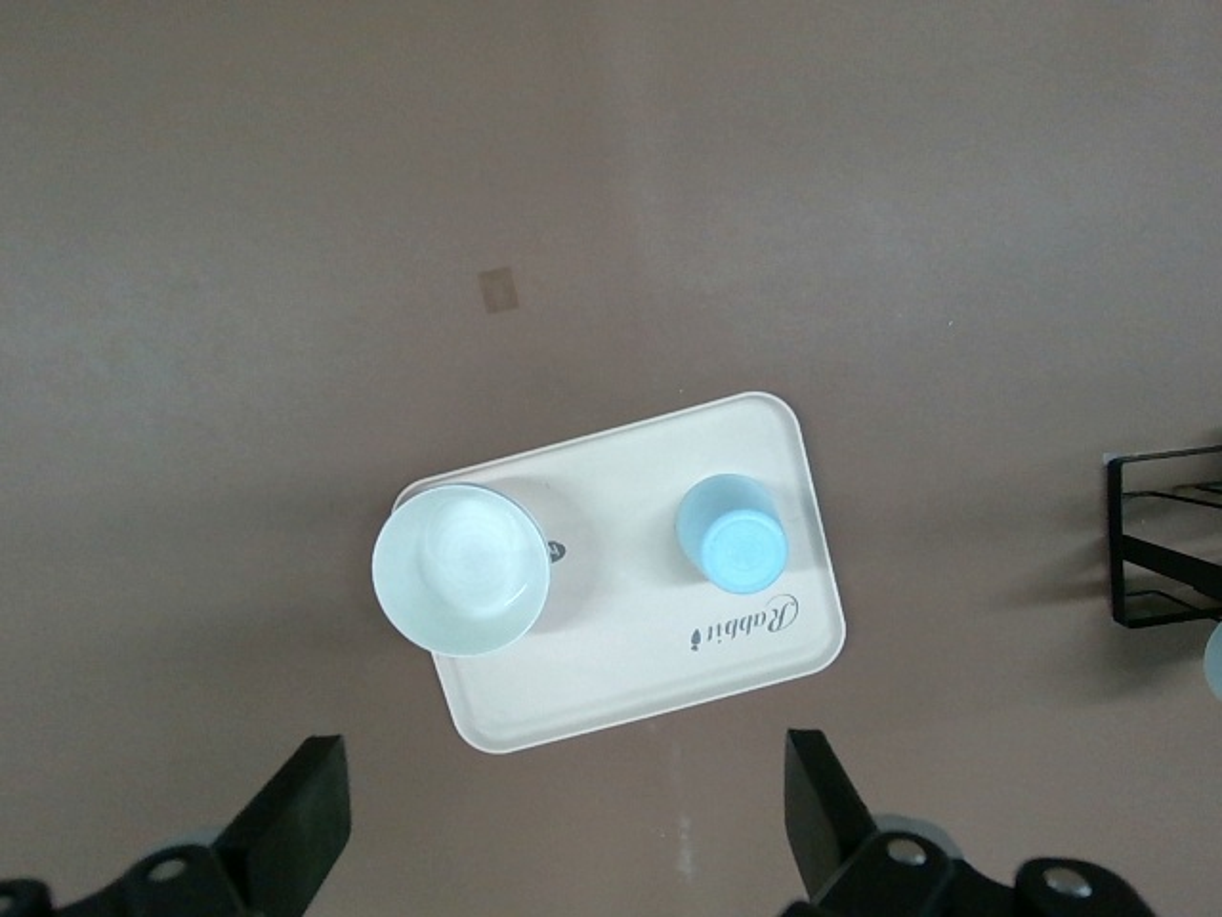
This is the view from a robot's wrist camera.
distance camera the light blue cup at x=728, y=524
46.1 cm

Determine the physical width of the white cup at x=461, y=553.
11.8 cm

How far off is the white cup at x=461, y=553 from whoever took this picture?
53.7 cm

